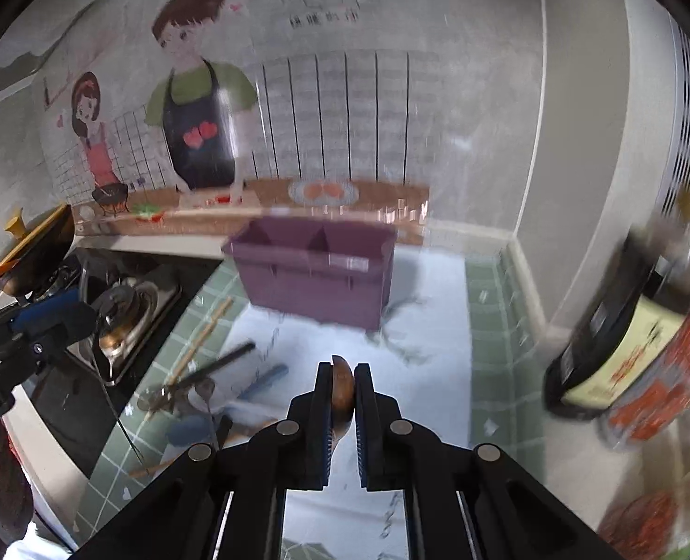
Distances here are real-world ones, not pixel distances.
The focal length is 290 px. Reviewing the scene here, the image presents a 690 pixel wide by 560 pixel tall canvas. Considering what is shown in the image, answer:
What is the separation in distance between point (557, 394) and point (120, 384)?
1.727ft

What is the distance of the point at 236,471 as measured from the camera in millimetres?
61

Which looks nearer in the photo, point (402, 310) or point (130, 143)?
point (402, 310)

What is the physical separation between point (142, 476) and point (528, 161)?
62.1cm

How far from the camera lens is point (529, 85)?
253mm

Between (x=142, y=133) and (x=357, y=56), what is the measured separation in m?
0.454

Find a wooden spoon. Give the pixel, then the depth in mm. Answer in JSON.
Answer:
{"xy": [342, 391], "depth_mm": 106}

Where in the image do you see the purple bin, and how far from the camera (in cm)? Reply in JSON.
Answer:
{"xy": [314, 271], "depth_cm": 30.1}

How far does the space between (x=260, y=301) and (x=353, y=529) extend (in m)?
0.294

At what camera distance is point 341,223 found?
1.136 feet

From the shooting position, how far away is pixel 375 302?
1.011 feet

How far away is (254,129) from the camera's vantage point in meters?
0.397

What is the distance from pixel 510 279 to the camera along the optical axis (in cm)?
35.5

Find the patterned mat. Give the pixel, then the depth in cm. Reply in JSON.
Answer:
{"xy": [429, 317], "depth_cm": 35.4}

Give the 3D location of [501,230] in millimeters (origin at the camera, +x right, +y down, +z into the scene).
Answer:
(248, -81, 404)

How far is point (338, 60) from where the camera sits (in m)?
0.304

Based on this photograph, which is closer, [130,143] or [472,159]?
[472,159]

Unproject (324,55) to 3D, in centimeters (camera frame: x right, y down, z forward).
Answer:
(-2.7, -30.8, 30.2)

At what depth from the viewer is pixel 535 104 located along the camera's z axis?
10.50 inches

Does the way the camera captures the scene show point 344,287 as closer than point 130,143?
Yes
